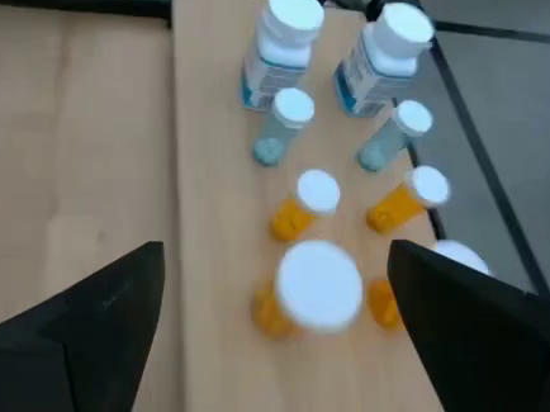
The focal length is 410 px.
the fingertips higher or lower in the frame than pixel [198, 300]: Higher
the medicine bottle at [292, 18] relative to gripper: Right by 25 millimetres, up by 64 millimetres, forward by 187 millimetres
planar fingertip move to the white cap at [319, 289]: Right by 30 millimetres, down by 62 millimetres
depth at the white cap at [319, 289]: 200 millimetres
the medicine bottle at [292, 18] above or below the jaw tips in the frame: Above
